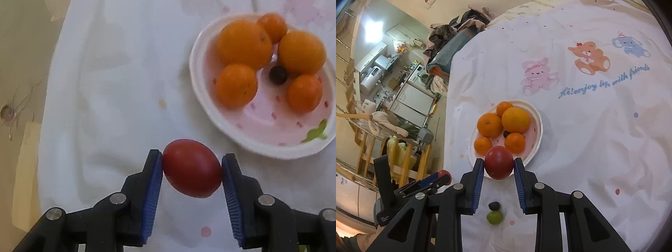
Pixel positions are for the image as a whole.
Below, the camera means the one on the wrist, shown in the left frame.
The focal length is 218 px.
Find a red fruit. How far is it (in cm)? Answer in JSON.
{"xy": [191, 173], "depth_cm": 11.3}
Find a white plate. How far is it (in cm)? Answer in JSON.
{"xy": [263, 138], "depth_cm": 21.2}
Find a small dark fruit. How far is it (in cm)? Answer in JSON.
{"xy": [278, 74], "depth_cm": 24.3}
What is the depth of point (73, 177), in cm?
18.7
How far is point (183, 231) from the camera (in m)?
0.168
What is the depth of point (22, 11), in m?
1.001
